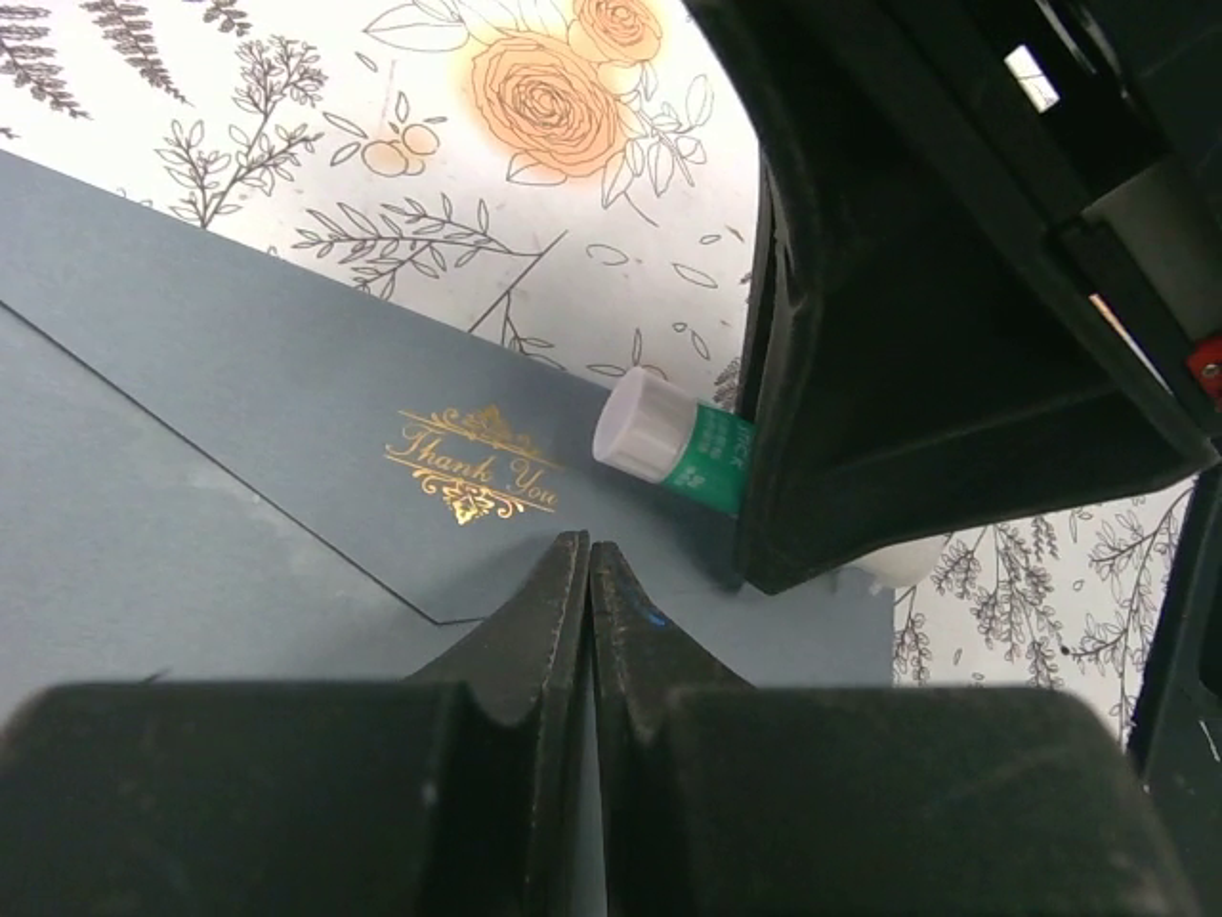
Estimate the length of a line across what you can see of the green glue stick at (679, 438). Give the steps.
True span ≈ 1.7 cm
Opposite edges: (661, 483), (696, 400)
Span in the image = sqrt((696 - 661)^2 + (483 - 400)^2) = 90 px
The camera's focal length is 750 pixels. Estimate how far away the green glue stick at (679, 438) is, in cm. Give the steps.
Depth = focal length * true span / span in the image = 750 * 1.7 / 90 = 14.2 cm
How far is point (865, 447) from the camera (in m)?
0.124
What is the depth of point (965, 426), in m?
0.114
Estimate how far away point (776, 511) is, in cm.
13.9
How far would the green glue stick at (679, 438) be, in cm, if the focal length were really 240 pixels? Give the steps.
Depth = focal length * true span / span in the image = 240 * 1.7 / 90 = 4.5 cm
